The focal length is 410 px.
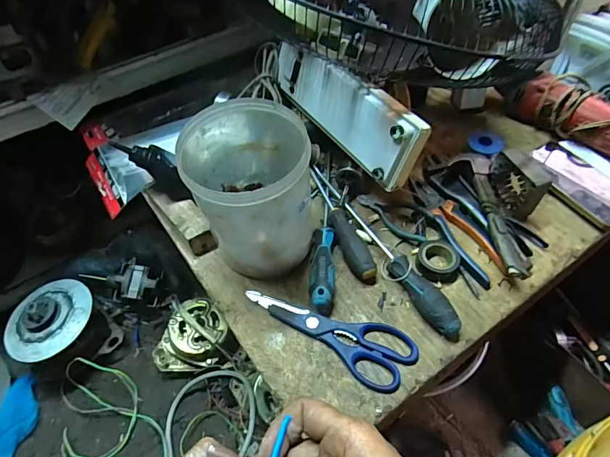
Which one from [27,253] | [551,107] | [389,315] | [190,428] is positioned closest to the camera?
[389,315]

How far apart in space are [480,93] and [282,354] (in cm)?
54.3

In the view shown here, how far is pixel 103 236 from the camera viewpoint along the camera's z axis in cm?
84.5

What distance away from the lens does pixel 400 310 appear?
502mm

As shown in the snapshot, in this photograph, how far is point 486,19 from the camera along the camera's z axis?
0.615 metres

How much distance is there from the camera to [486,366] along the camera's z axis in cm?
73.0

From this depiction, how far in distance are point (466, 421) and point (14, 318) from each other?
81.5 centimetres

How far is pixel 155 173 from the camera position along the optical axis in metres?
0.563

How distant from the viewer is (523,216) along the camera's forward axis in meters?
0.563

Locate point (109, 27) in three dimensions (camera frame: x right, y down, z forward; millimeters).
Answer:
(-290, -298, 628)

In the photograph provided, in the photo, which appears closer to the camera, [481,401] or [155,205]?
[155,205]

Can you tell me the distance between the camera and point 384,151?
515mm

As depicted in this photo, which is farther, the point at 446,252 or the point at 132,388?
the point at 132,388

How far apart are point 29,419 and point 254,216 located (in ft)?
2.028

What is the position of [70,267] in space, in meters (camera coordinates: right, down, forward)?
(-0.457, 0.077, 0.814)

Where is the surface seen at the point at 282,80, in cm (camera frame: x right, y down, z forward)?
(-3.4, -23.0, 64.9)

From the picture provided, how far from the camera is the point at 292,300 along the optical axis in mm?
512

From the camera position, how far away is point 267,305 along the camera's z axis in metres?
0.504

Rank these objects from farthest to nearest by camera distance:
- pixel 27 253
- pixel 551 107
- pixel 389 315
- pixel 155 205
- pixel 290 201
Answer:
pixel 27 253 > pixel 551 107 > pixel 155 205 > pixel 389 315 > pixel 290 201

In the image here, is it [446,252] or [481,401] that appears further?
[481,401]

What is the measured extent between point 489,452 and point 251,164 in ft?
2.023

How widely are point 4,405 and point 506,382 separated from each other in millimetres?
862

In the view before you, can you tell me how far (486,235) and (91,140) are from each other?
595 mm
